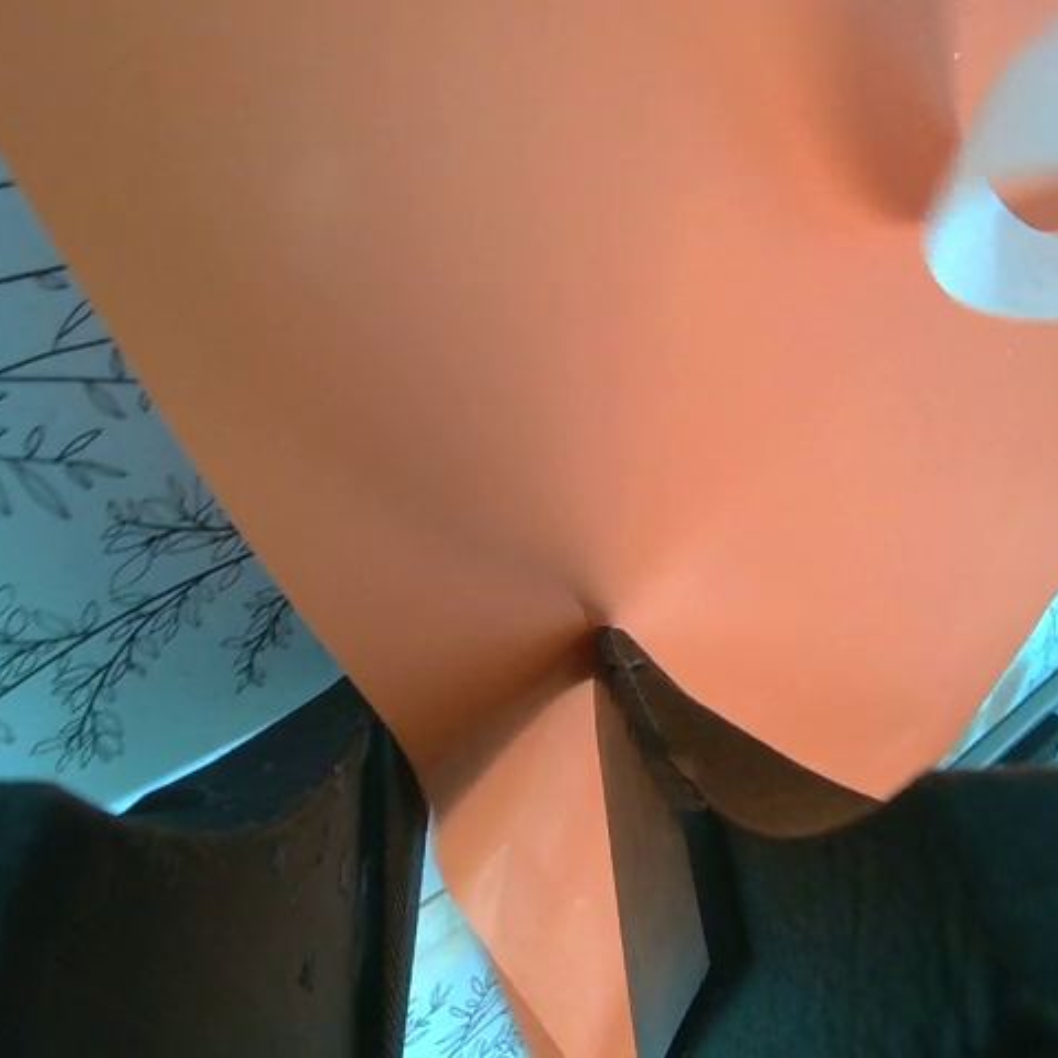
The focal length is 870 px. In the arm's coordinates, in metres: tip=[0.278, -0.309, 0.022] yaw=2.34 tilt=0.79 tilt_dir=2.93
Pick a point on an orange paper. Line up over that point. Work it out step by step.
Orange paper: pixel (541, 320)
Where the gripper would land: (512, 639)
Offset right in the picture ≈ 0.006 m
Offset up in the picture ≈ 0.054 m
Picture right, in the arm's axes = (cos(yaw), sin(yaw)) = (cos(2.34), sin(2.34)) = (-0.696, 0.718)
Picture up, in the arm's axes = (-sin(yaw), cos(yaw)) = (-0.718, -0.696)
Move = offset right × picture right + offset up × picture up = 0.006 × (-0.696, 0.718) + 0.054 × (-0.718, -0.696) = (-0.043, -0.033) m
New position = tip + move = (0.278, -0.309) + (-0.043, -0.033) = (0.235, -0.342) m
Distance to move = √((-0.043)² + (-0.033)²) = 0.054 m
Lined up before the move (within 0.02 m)? 0.054 ≥ 0.02, so no
